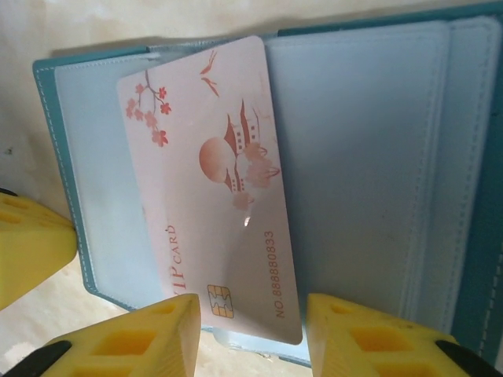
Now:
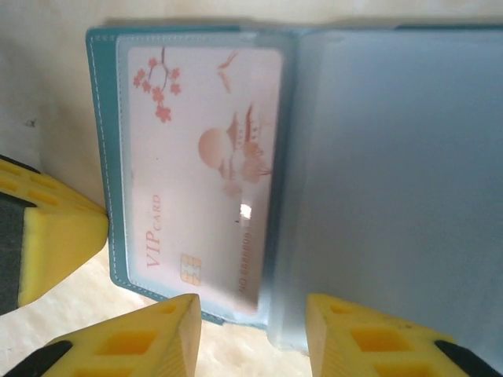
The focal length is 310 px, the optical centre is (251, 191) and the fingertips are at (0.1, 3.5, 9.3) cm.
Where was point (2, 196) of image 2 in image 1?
out of view
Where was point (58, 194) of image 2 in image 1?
[27, 213]
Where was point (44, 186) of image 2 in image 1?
[15, 207]
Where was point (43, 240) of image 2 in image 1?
[3, 254]
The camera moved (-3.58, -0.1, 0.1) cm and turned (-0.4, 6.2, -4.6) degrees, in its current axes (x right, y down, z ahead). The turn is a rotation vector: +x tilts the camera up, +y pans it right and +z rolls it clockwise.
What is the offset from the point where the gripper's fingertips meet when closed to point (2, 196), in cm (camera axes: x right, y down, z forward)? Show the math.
Same point in image 1: out of view, so can't triangulate
Estimated depth ≈ 9.3 cm
Right of the camera = (x − centre x) × depth ÷ focal length = (2 − 251) × 9.3 ÷ 310 = -7.5 cm
Down from the camera = (y − centre y) × depth ÷ focal length = (196 − 191) × 9.3 ÷ 310 = 0.1 cm
From the fingertips = (right, down, depth) − fingertips = (-7.5, 0.1, 9.3) − (0.1, 3.5, 9.3) = (-7.6, -3.4, 0.0) cm
Between the fingers? no
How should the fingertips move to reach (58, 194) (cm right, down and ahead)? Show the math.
Same point in image 1: (27, 213)
Lens distortion: small
Without the rotation = (27, 213) rotated by (0.4, -6.2, 4.6) degrees = (-30, 192)
Shift in x = -30 − 58 = -88 px
Pixels from centre = -30 − 251 = -281 px
Depth = (focal length × move right − pixels from centre × move ahead) ÷ shift = (310 × (-3.58) − (-281) × 0.1) ÷ (-88) = (-1109.8 − (-28.1)) ÷ (-88) = -1081.7 ÷ (-88) = 12.3 cm
Right of the camera = (x − centre x) × depth ÷ focal length = (58 − 251) × 12.3 ÷ 310 = -7.7 cm
Down from the camera = (y − centre y) × depth ÷ focal length = (194 − 191) × 12.3 ÷ 310 = 0.1 cm
From the fingertips = (right, down, depth) − fingertips = (-7.7, 0.1, 12.3) − (0.1, 3.5, 9.3) = (-7.8, -3.4, 3.0) cm
Between the fingers? no
